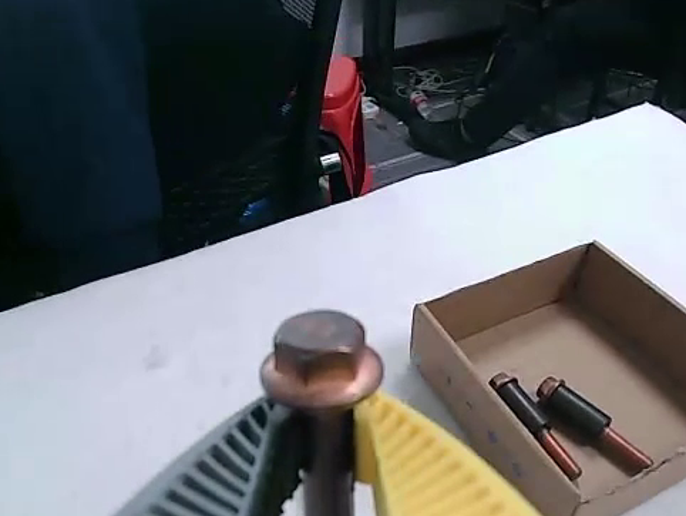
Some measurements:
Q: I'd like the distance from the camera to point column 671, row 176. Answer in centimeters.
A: 71.5 centimeters
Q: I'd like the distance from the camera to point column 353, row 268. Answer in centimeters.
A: 57.9 centimeters
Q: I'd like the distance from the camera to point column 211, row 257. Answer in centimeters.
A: 58.4 centimeters
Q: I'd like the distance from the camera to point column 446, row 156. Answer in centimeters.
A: 204.7 centimeters
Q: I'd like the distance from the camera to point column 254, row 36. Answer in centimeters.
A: 73.3 centimeters
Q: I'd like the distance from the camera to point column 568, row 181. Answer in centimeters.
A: 70.8 centimeters
